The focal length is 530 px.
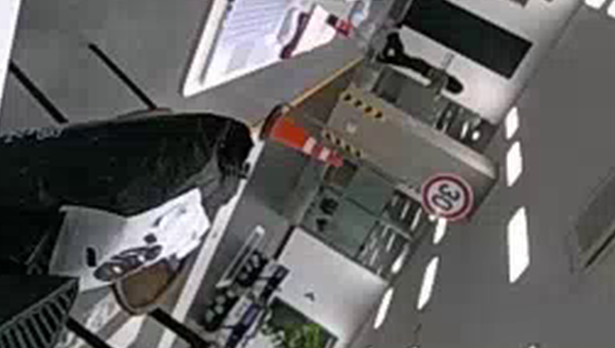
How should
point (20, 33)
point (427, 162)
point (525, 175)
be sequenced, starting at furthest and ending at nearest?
1. point (427, 162)
2. point (525, 175)
3. point (20, 33)

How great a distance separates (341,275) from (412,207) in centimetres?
176.9

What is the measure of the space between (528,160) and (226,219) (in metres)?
3.845

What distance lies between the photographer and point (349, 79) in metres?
8.453

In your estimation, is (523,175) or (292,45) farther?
(523,175)

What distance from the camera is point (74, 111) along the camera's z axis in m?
2.027

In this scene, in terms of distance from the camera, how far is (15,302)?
14.6 centimetres

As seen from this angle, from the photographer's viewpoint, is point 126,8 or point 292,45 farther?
point 126,8

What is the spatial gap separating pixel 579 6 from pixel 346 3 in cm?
876.4

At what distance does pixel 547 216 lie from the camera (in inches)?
200.67

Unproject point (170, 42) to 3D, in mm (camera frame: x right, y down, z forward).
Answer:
(-652, -623, 2436)

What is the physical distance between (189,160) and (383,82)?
972.1 centimetres

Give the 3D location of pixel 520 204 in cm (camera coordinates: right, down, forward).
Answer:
(236.0, 32.7, 609.7)

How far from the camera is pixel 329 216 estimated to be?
9.833 m

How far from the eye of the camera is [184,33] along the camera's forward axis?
99.30 inches

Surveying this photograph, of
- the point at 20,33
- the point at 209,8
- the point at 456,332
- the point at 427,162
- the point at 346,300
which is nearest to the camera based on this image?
the point at 209,8

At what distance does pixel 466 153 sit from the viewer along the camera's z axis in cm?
806.5

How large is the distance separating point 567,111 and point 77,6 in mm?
5948

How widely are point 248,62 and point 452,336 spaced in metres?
5.079

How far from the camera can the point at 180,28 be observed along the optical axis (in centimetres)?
245.7

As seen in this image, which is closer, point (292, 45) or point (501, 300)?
point (292, 45)

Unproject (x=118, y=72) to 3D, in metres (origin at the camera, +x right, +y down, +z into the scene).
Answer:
(-0.687, -0.370, 1.864)

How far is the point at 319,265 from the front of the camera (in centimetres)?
965.6
